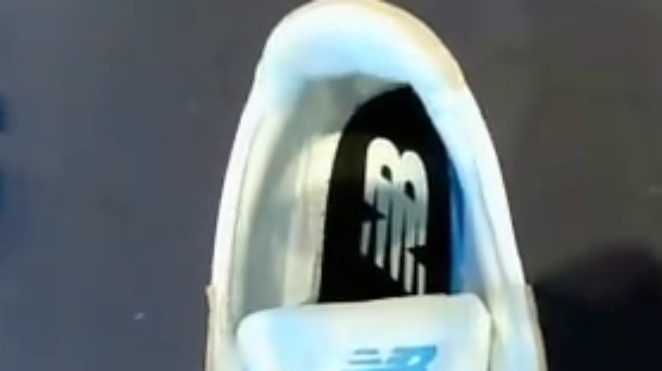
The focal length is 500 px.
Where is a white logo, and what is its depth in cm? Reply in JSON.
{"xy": [394, 172], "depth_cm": 17.9}
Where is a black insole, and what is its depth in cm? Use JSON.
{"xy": [389, 243], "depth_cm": 17.9}
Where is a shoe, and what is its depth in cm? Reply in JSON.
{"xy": [346, 227], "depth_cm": 18.0}
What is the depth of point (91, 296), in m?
0.24
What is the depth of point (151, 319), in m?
0.24
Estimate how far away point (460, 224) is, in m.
0.16
